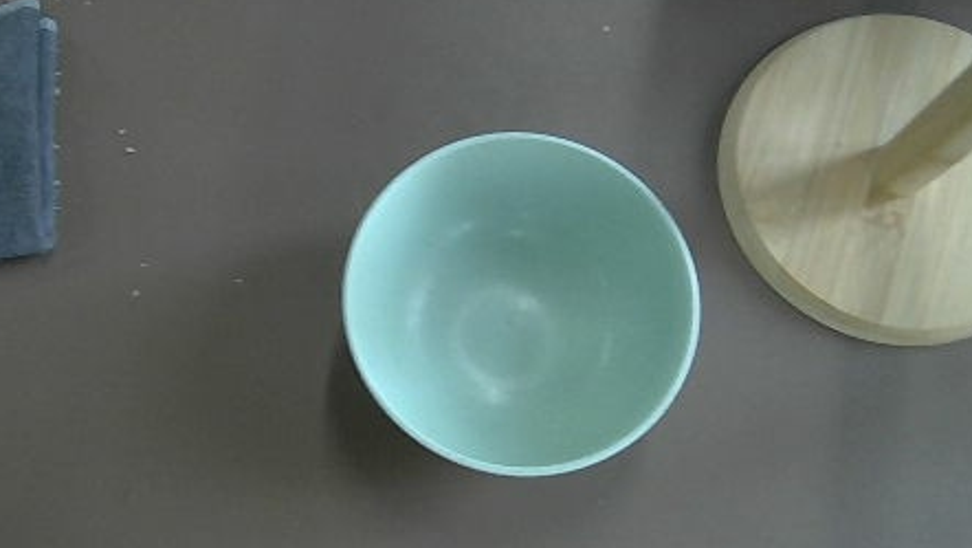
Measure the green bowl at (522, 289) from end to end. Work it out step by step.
Real size ≈ 13.4 cm
Edges: (344, 303), (698, 303)
Apparent size = 698 − 344 = 354 px
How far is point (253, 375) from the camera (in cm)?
44.3
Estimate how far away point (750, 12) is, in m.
0.47
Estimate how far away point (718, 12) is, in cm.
47.3
